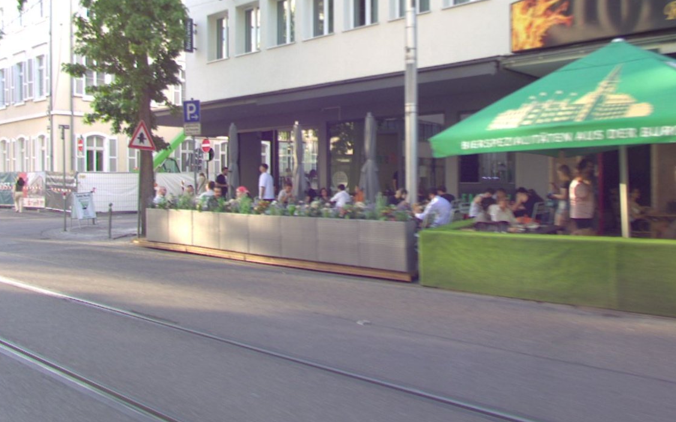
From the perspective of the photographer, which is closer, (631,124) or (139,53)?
(631,124)

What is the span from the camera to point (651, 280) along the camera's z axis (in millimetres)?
6877

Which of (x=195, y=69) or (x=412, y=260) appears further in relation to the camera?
(x=195, y=69)

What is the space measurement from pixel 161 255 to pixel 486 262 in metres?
7.98

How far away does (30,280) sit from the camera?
31.8 ft

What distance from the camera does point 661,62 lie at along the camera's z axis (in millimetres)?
7357

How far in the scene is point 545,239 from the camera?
7.65 metres

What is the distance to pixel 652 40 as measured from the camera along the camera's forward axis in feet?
30.8

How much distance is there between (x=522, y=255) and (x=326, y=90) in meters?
7.65

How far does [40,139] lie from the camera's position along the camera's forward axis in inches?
1234

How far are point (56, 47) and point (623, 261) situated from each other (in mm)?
29809

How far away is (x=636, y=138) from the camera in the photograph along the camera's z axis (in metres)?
6.64

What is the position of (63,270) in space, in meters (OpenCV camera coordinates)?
(-4.95, 1.03, 10.88)

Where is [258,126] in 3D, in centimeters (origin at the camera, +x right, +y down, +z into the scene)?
(-261, -270, 1958)

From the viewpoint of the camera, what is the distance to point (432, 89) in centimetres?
1369

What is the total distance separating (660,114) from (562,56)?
427 cm

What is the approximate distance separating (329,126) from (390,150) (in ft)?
10.5

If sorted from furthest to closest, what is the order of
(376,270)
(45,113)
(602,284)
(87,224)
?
(45,113) > (87,224) > (376,270) > (602,284)

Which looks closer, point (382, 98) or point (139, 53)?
point (139, 53)

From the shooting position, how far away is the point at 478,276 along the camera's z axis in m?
8.24

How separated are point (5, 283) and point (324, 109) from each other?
33.2ft

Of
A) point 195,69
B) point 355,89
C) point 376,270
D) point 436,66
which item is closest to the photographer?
point 376,270

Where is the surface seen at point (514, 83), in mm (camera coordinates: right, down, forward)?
(3892, -2734, 13027)
